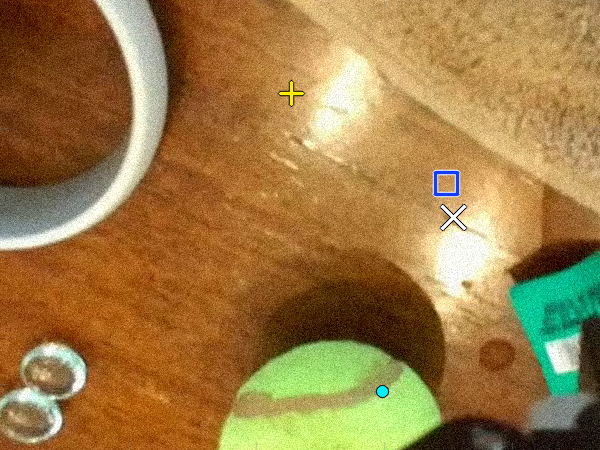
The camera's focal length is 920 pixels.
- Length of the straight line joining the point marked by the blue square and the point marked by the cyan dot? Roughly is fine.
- Roughly 62 millimetres.
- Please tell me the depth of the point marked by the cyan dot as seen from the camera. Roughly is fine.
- Roughly 247 millimetres.
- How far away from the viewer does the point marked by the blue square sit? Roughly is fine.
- Roughly 263 millimetres.
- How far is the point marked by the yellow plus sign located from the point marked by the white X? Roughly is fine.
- Roughly 57 millimetres.
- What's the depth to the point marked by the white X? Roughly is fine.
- Roughly 267 millimetres.
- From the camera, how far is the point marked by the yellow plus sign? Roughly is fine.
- Roughly 260 millimetres.
